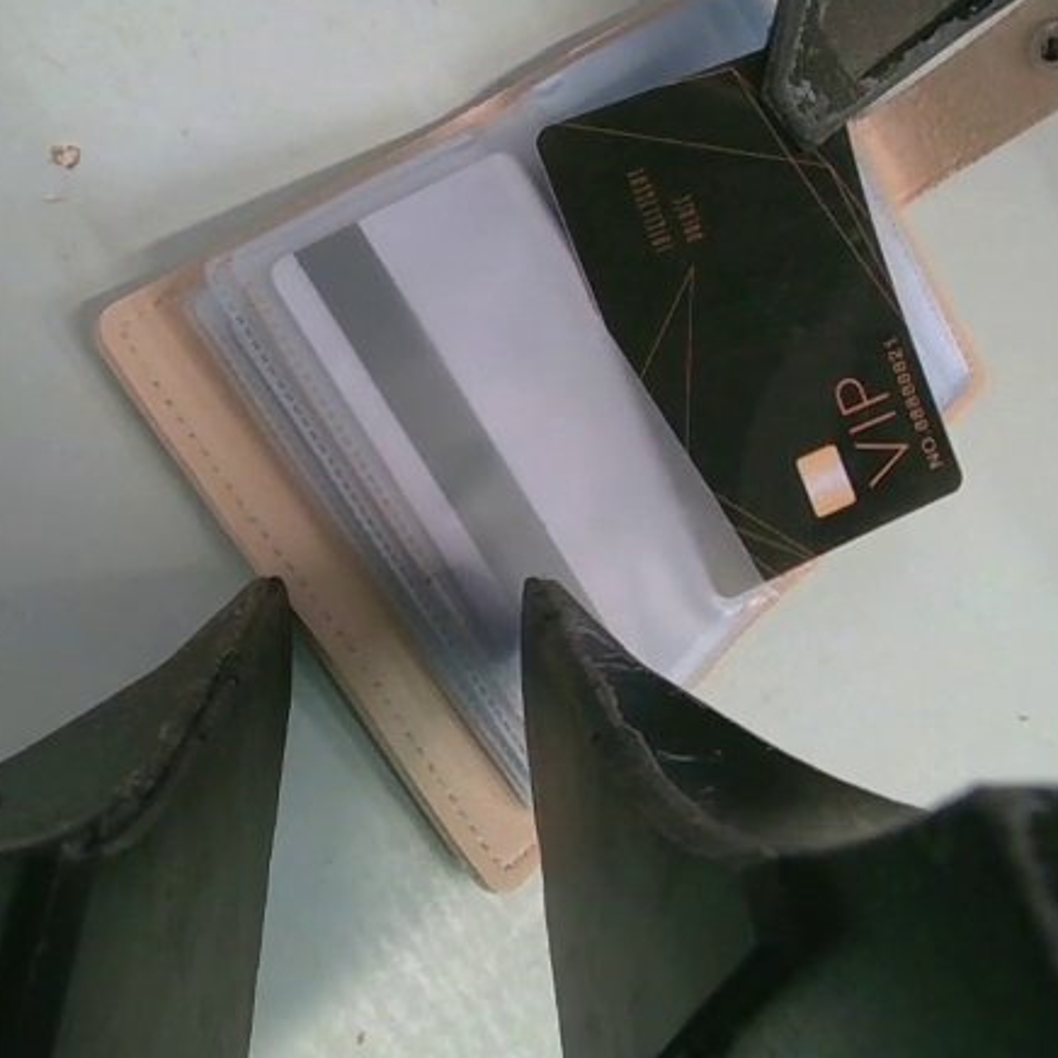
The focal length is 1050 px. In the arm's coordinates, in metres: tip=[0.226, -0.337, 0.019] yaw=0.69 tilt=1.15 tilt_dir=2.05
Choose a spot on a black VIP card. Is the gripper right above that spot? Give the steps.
Black VIP card: pixel (721, 231)
Where the gripper would land: (392, 606)
Error right in the picture ~ 0.055 m
Error up in the picture ~ 0.065 m
Picture right, in the arm's axes = (cos(yaw), sin(yaw)) = (cos(0.69), sin(0.69)) = (0.771, 0.637)
Picture up, in the arm's axes = (-sin(yaw), cos(yaw)) = (-0.637, 0.771)
Move = error right * picture right + error up * picture up = 0.055 * (0.771, 0.637) + 0.065 * (-0.637, 0.771) = (0.001, 0.085) m
New position = tip + move = (0.226, -0.337) + (0.001, 0.085) = (0.227, -0.252) m
Length of the move = sqrt(0.001**2 + 0.085**2) = 0.085 m
Lined up (within 0.02 m)? 0.085 >= 0.02, so no
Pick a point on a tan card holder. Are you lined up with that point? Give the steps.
Tan card holder: pixel (1034, 61)
Where the gripper would land: (392, 606)
Error right in the picture ~ 0.119 m
Error up in the picture ~ 0.105 m
Picture right, in the arm's axes = (cos(yaw), sin(yaw)) = (cos(0.69), sin(0.69)) = (0.771, 0.637)
Picture up, in the arm's axes = (-sin(yaw), cos(yaw)) = (-0.637, 0.771)
Move = error right * picture right + error up * picture up = 0.119 * (0.771, 0.637) + 0.105 * (-0.637, 0.771) = (0.025, 0.157) m
New position = tip + move = (0.226, -0.337) + (0.025, 0.157) = (0.251, -0.180) m
Length of the move = sqrt(0.025**2 + 0.157**2) = 0.159 m
Lined up (within 0.02 m)? 0.159 >= 0.02, so no
